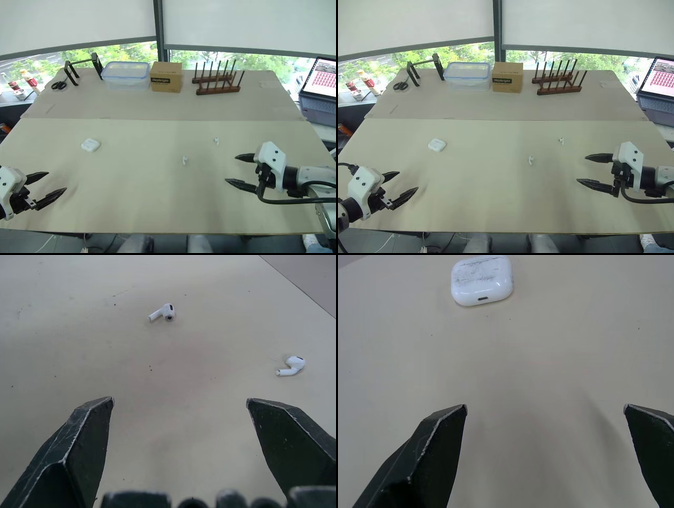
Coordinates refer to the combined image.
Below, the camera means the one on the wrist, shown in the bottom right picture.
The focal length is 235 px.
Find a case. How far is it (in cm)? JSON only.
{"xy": [482, 280], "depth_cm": 18.0}
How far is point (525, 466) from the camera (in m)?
0.124
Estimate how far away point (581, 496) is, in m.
0.116
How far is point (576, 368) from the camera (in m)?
0.151
